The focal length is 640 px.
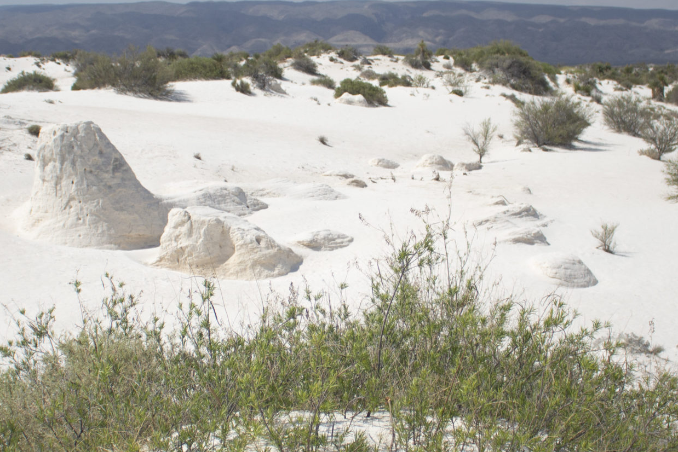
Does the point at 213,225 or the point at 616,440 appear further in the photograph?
the point at 213,225

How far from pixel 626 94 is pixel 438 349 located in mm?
27435

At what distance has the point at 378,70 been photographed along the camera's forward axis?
32.4 m

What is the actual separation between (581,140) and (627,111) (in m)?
2.69

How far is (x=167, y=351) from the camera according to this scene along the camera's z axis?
4.42 metres

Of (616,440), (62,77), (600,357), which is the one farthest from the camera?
(62,77)

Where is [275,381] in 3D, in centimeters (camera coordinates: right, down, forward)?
(-37, 90, 368)

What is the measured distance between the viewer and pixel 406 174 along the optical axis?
1564cm

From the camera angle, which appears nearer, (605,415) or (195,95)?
(605,415)

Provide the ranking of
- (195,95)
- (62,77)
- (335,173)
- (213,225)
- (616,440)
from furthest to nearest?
(62,77) > (195,95) > (335,173) > (213,225) > (616,440)

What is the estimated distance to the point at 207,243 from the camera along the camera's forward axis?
8991 millimetres

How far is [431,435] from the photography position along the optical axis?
10.6ft

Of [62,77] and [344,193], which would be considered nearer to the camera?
[344,193]

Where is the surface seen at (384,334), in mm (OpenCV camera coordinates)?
(277, 674, 3979)

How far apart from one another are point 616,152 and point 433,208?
916 centimetres

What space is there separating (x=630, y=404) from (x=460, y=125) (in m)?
18.8

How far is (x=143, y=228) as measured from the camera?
9.97 m

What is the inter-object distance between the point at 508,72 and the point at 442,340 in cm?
2672

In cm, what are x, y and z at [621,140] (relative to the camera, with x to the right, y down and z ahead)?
(859, -260, 2020)

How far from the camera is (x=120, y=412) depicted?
3.39m

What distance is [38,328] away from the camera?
399 centimetres

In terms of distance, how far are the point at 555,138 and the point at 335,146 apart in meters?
6.12

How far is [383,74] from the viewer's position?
30.4 metres
